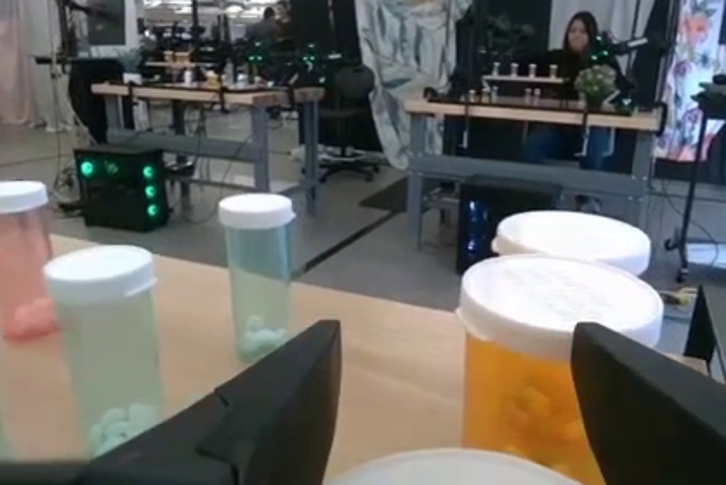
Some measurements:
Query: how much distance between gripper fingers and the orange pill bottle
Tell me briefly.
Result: Straight-line range from the fingertips to the orange pill bottle: 1.1 in.
